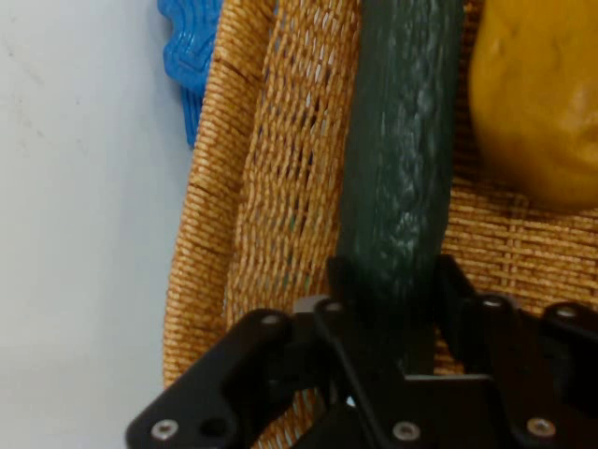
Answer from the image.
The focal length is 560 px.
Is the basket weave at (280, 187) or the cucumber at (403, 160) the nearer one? The cucumber
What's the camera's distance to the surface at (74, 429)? Approximately 31.2 centimeters
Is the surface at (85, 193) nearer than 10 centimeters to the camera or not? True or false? False
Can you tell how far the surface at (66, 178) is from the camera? Approximately 34.1 centimeters
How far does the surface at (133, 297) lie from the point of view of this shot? Approximately 36.7 centimeters
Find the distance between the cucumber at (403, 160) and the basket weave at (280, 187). Approximately 6.6 centimeters
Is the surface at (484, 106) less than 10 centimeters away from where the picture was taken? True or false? False
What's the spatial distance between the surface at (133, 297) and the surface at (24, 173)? Approximately 10.1 centimeters
